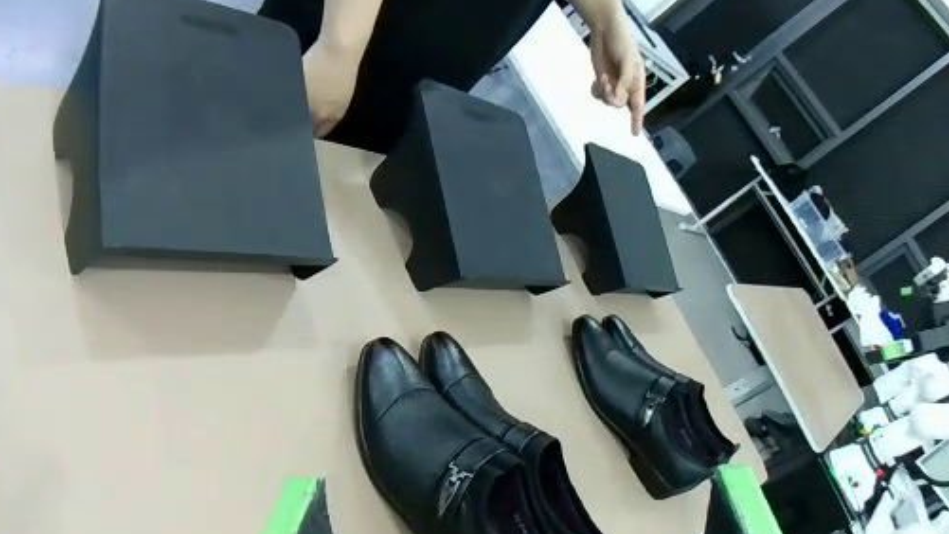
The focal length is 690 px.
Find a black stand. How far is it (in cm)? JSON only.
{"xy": [610, 213], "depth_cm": 106.4}
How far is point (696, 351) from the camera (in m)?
1.26
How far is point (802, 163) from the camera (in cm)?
453.7
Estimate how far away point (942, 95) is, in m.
3.84
